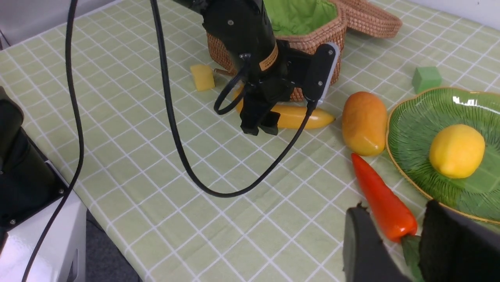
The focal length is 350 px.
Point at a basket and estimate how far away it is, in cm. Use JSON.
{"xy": [330, 33], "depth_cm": 56.3}
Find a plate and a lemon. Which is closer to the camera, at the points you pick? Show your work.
Plate: at (445, 107), depth ≈ 58.4 cm
Lemon: at (459, 145), depth ≈ 47.8 cm
Depths: 47.8 < 58.4
Answer: lemon
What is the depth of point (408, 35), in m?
0.764
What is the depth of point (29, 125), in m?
0.644
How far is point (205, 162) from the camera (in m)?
0.560
